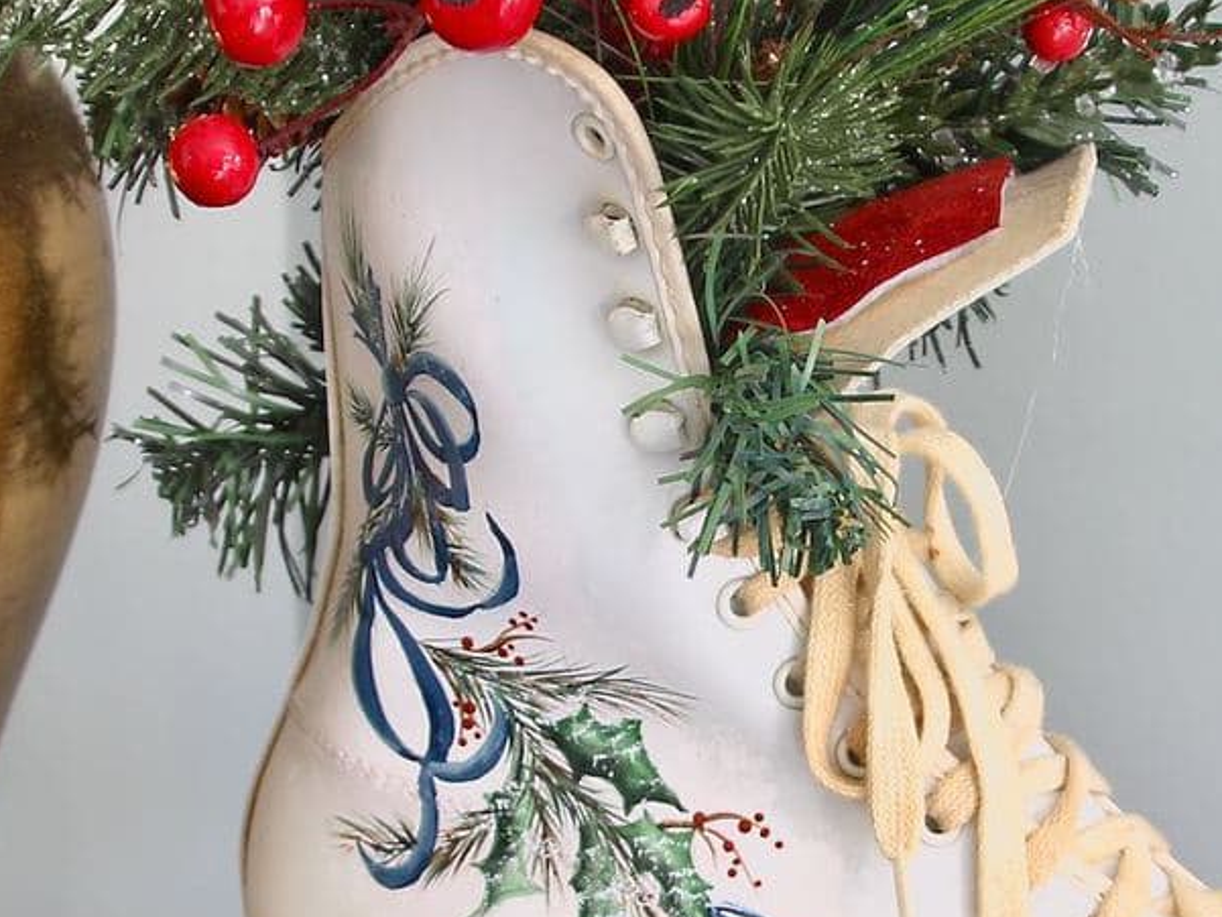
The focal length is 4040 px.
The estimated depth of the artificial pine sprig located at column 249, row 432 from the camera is 74.0 cm.
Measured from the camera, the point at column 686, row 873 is 69.2 cm away.
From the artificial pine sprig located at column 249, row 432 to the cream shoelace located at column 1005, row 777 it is 16.0 cm.
